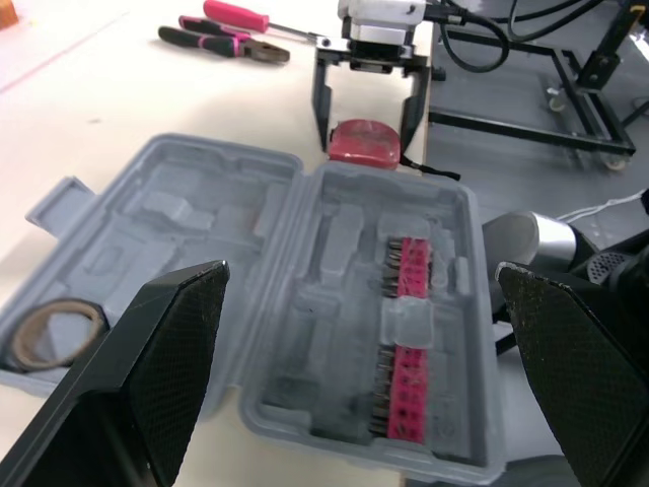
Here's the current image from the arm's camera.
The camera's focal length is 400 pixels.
<question>Find the distance between the spot at pixel (392, 380) and the camera.</question>
<answer>~19.9 centimeters</answer>
<question>Which of these is closer to the viewer: the spot at pixel (182, 458) or the spot at pixel (437, 256)?</question>
<answer>the spot at pixel (182, 458)</answer>
<question>Ranking the spot at pixel (570, 426) and the spot at pixel (329, 268) by distance from the camera, which comes out farther?</question>
<answer>the spot at pixel (329, 268)</answer>
<question>Compute the depth of the spot at pixel (224, 413) in camera coordinates.</question>
<answer>~18.8 centimeters</answer>
<question>Is the gap between the camera and the spot at pixel (470, 312) smaller than 9 centimeters?</question>
<answer>no</answer>
<question>How far would I have to move to get from the spot at pixel (224, 413) to the spot at pixel (182, 458) in a straight line?</question>
<answer>~12.7 centimeters</answer>
<question>What's the straight distance from the spot at pixel (392, 380) over to the spot at pixel (470, 312)?</question>
<answer>~6.7 centimeters</answer>
<question>Could you tell me how far apart the spot at pixel (437, 256) and the spot at pixel (329, 268) really are?</question>
<answer>~7.2 centimeters</answer>
